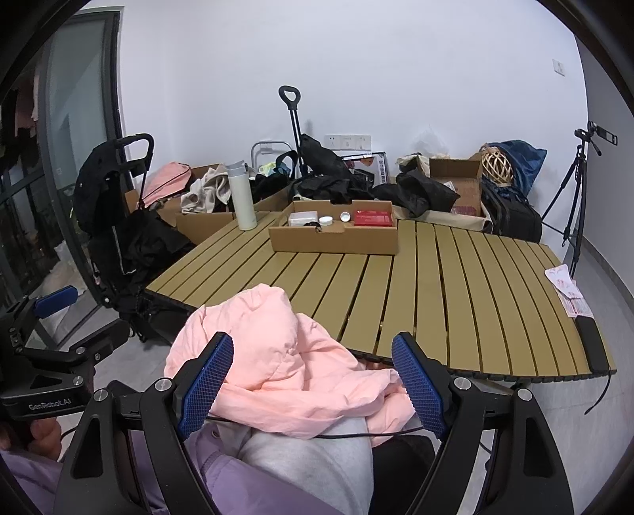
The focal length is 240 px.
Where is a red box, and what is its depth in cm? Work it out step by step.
Location: (373, 218)
Opposite edges: (353, 218), (392, 218)
Size in the image = 392 - 353 = 39 px
Physical size ≈ 11.1 cm
Distance from the camera = focal length × physical size / size in the image = 240 × 11.1 / 39 = 68.3 cm
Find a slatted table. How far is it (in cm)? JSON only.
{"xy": [456, 285], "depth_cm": 45.2}
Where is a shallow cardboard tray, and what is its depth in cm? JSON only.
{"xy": [333, 239], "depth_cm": 57.0}
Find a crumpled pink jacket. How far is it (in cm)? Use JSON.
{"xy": [277, 356], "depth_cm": 26.0}
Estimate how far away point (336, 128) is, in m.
1.14
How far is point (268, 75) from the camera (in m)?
1.06
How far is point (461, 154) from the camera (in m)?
0.95
